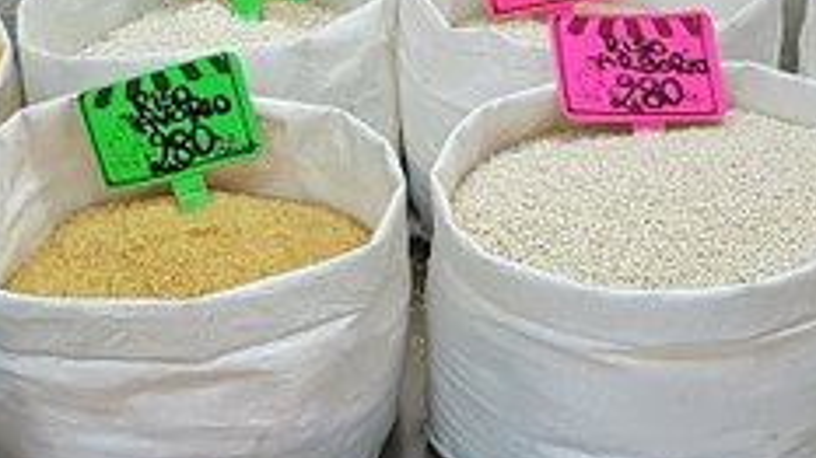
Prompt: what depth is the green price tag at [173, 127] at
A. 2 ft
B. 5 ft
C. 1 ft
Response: B

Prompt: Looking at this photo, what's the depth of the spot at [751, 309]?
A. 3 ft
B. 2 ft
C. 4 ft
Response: C

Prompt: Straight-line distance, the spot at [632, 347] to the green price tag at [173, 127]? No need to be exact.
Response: 1 ft

